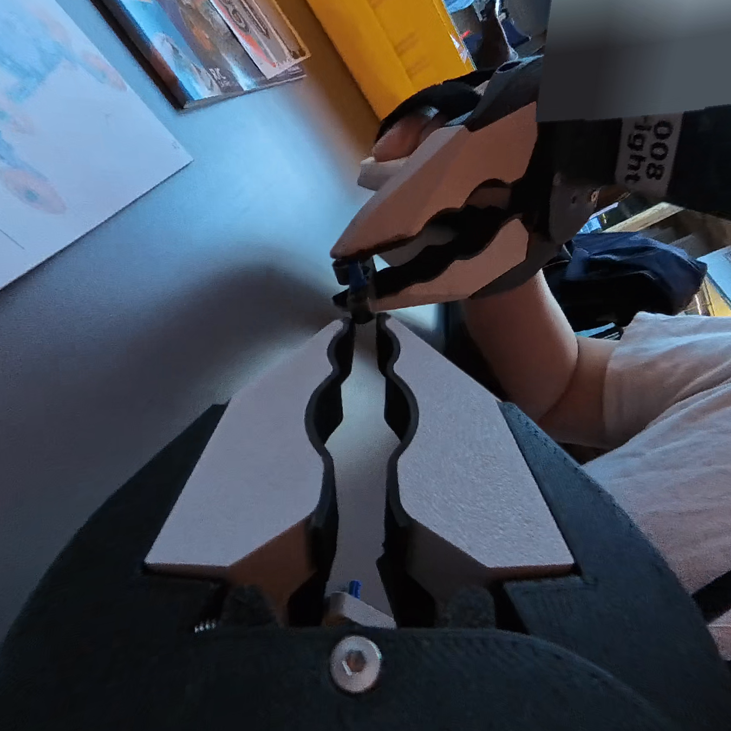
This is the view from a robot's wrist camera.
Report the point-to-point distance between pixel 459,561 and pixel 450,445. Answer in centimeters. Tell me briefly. 2.4 cm or so.
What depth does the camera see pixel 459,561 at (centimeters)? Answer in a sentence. It's 6.5 cm away.
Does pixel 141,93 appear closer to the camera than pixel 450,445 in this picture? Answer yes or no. no
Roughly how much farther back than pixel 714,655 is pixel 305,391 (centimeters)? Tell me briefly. 4.6 cm farther.
